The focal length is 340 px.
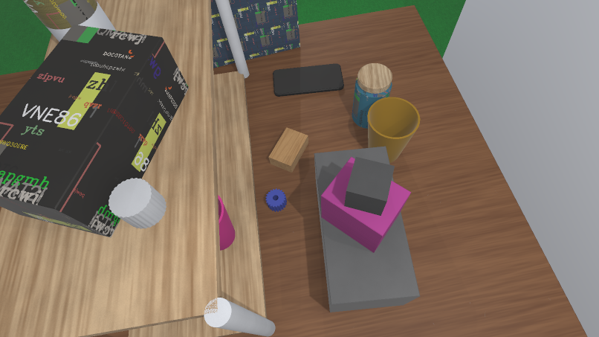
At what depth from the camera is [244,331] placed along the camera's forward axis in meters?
0.327

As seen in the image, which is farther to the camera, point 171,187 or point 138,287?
point 171,187

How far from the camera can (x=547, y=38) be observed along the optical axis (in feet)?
1.933

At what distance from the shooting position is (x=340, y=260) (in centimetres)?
41.9

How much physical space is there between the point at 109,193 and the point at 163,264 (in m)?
0.073

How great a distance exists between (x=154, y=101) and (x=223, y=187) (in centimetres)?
27.9

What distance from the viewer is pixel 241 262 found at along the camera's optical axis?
0.513 m

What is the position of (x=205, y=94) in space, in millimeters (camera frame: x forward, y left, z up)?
(361, 100, 79)

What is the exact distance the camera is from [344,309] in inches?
18.33

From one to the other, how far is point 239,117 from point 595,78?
592 mm

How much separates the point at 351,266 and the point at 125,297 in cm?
25.0

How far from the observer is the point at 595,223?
21.97 inches

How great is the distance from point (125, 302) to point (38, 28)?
2267mm

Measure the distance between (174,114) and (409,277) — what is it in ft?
1.073

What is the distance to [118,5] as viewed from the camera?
44.1 cm

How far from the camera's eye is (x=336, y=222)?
1.389 ft

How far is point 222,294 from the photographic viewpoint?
49.3 cm

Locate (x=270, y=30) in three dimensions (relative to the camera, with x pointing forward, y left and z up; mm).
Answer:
(683, 57, 278)

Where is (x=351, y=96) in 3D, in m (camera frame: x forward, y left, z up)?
(0.666, -0.103, 0.143)
